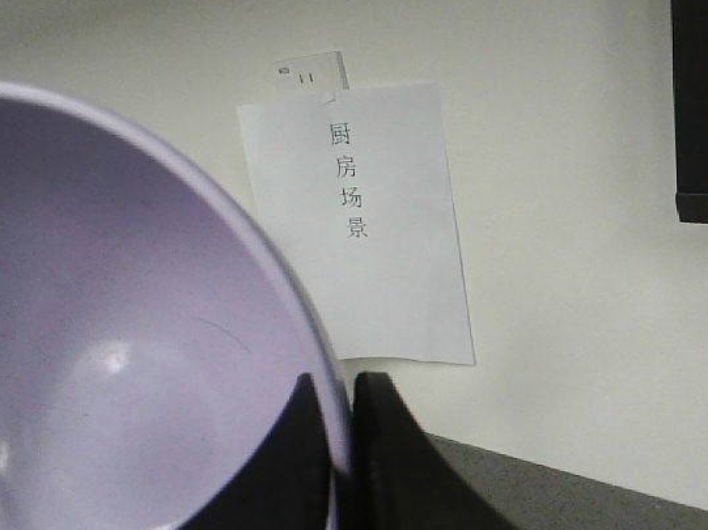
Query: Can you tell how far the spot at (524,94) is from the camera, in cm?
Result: around 53.6 cm
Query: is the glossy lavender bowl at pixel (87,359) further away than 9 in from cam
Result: no
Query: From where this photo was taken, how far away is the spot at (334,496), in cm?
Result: around 10.0 cm
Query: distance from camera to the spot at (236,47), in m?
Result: around 0.695 m
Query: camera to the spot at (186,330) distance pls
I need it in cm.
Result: around 14.9 cm
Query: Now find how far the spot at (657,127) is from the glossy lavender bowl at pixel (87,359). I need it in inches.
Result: around 18.0 in
